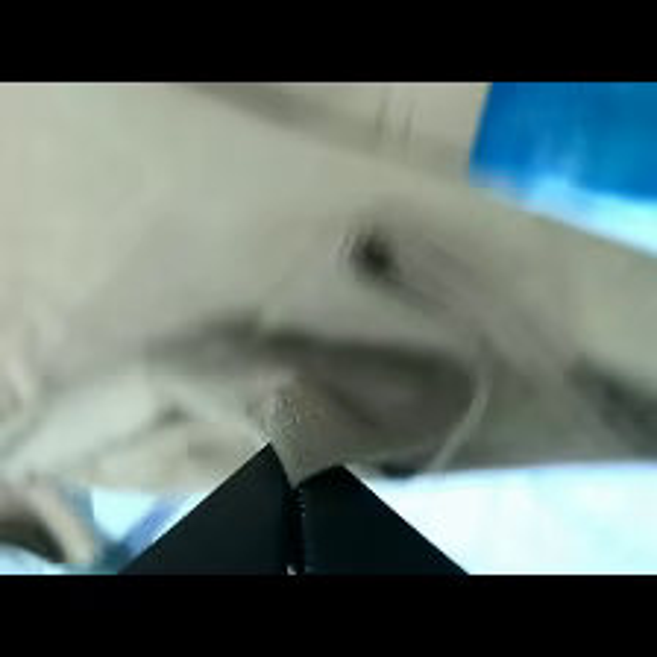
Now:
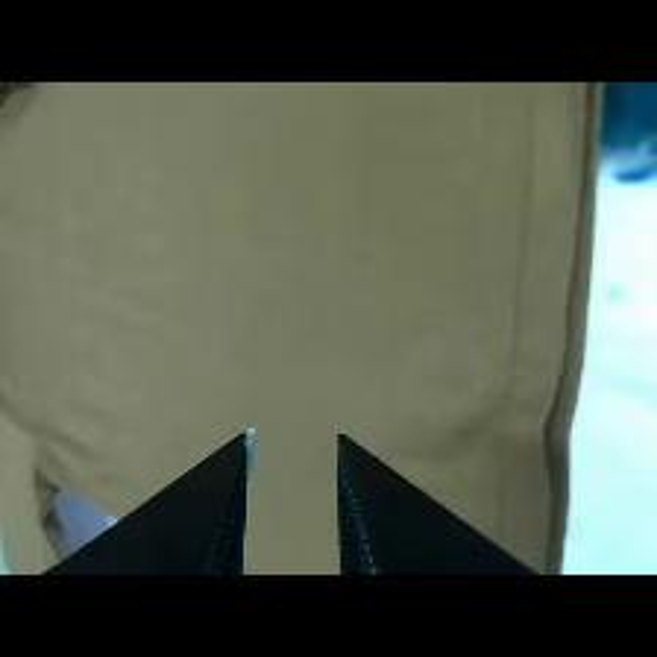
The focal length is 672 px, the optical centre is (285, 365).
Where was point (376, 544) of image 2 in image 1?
on the gripper
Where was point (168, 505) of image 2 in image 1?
on the gripper
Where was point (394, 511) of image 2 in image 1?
on the gripper
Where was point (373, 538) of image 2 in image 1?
on the gripper
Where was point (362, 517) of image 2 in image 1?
on the gripper
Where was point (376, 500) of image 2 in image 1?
on the gripper
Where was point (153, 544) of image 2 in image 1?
on the gripper
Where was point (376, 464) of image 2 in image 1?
on the gripper
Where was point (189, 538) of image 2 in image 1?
on the gripper
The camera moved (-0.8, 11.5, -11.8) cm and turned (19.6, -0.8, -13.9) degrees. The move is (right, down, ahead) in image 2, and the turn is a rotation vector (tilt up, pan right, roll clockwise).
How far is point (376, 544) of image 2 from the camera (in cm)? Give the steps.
In image 1: it moves with the camera, so can't triangulate
Depth by eye: about 14.6 cm
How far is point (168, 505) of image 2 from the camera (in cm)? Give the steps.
In image 1: it moves with the camera, so can't triangulate
Depth by eye: about 14.7 cm
